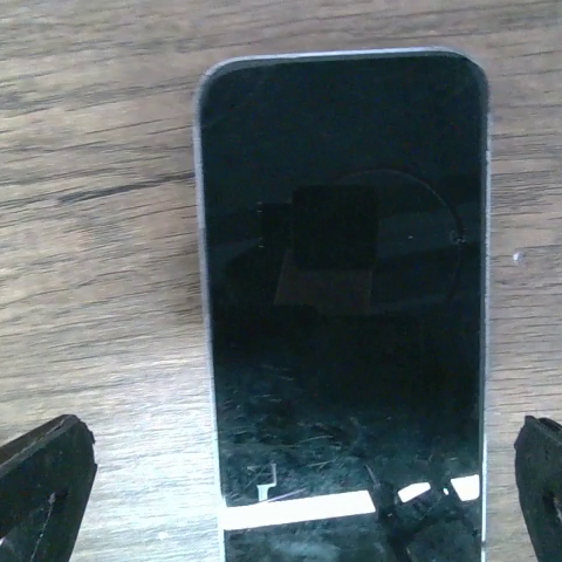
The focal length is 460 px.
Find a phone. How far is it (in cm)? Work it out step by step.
Position in the image: (343, 160)
Endpoints: (204, 305), (484, 305)
Size in the image = 484 - 204 = 280 px
Real size ≈ 7.1 cm
Distance from the camera = focal length × real size / size in the image = 460 × 7.1 / 280 = 11.7 cm
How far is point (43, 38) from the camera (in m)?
0.117
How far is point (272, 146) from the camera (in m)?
0.111
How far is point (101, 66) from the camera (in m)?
0.117
